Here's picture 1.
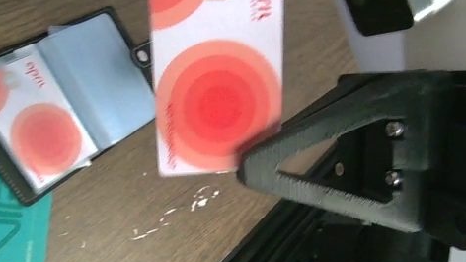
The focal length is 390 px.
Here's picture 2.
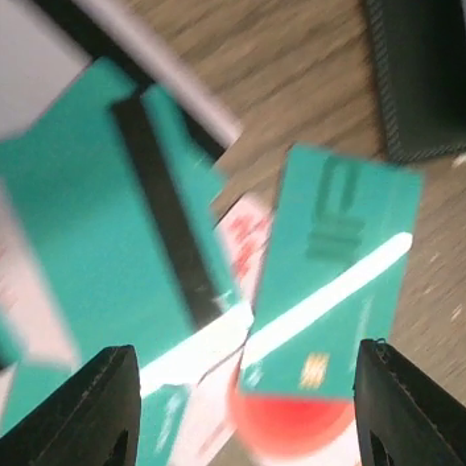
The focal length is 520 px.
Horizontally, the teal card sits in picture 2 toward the right.
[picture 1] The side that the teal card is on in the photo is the left.
